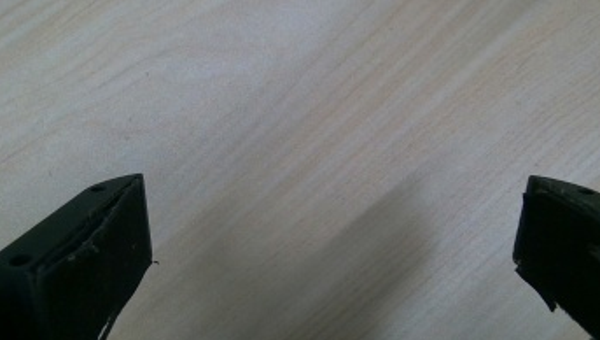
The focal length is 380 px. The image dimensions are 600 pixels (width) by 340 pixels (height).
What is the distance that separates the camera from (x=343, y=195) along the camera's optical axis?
4.76 inches

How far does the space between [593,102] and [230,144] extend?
0.12 metres

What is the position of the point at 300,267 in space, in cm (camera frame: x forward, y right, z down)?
(11.7, 0.0, 3.0)

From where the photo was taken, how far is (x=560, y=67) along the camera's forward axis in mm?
131

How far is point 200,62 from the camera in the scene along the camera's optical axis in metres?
0.12

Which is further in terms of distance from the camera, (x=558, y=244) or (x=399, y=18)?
(x=399, y=18)

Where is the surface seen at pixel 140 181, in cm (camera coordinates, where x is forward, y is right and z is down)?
(8.3, -3.5, 0.3)

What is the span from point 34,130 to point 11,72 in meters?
0.02

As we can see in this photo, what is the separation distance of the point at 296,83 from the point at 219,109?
0.087ft

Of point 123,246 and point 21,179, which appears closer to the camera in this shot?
point 123,246

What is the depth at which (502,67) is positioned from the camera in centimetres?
13.0

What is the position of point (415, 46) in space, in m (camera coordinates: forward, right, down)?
(0.129, 0.039, -0.042)

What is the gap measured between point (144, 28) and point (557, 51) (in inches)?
5.58

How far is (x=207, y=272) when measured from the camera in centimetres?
11.5

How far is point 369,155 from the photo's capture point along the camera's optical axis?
0.12 metres

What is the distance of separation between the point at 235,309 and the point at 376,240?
48 millimetres

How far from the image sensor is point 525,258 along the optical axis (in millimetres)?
88

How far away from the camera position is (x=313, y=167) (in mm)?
121

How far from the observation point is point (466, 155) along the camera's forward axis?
0.12 meters

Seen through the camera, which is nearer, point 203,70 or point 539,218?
point 539,218

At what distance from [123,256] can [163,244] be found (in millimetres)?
40
